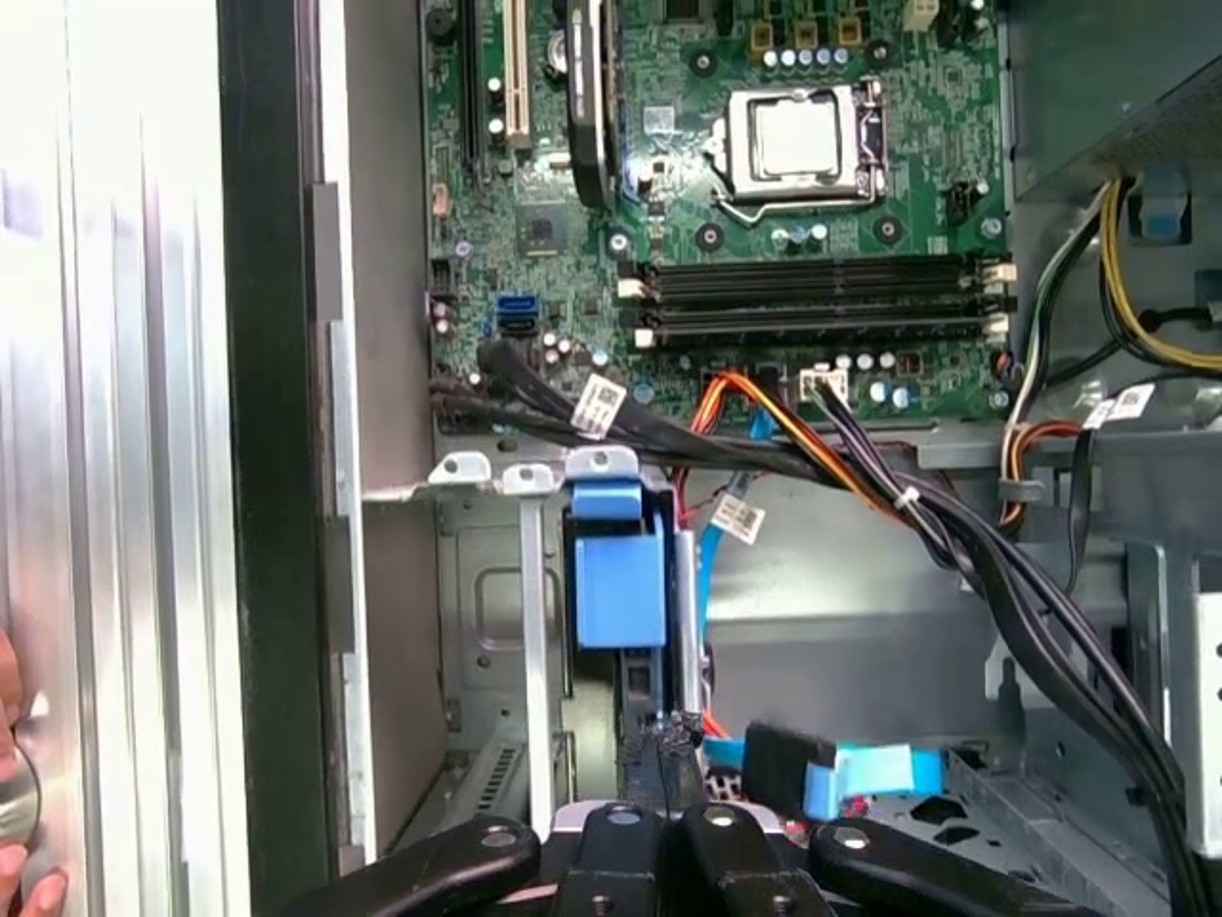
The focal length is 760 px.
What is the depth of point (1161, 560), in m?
0.228
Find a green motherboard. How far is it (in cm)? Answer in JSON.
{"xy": [510, 230], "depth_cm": 32.1}
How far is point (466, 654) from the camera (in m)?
0.334
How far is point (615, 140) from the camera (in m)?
0.279
